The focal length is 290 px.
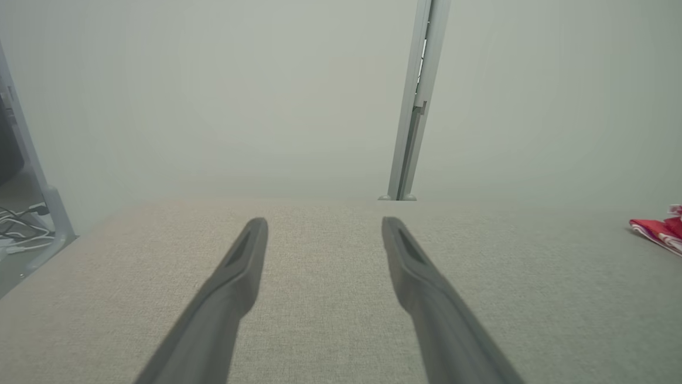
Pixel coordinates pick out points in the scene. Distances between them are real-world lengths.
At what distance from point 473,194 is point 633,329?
24.72 inches

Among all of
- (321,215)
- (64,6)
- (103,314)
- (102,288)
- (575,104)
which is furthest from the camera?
(575,104)

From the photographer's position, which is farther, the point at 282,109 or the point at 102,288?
the point at 282,109

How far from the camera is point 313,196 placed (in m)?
0.821

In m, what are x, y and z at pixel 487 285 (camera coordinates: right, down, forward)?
(0.152, 0.097, 0.295)

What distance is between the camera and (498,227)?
422 millimetres

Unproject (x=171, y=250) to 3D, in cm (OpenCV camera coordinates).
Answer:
(-19.7, 6.7, 32.2)

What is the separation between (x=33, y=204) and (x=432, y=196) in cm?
151.3

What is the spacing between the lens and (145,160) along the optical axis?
741mm

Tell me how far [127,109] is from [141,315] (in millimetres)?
655

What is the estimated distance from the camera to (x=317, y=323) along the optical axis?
238mm

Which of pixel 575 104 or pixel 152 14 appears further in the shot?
pixel 575 104

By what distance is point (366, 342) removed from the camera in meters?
0.225

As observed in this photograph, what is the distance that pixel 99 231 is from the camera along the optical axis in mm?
366

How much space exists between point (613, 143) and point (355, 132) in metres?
0.738

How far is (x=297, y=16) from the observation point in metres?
0.643

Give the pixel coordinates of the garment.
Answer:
(672, 231)

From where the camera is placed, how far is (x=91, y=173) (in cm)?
74.4
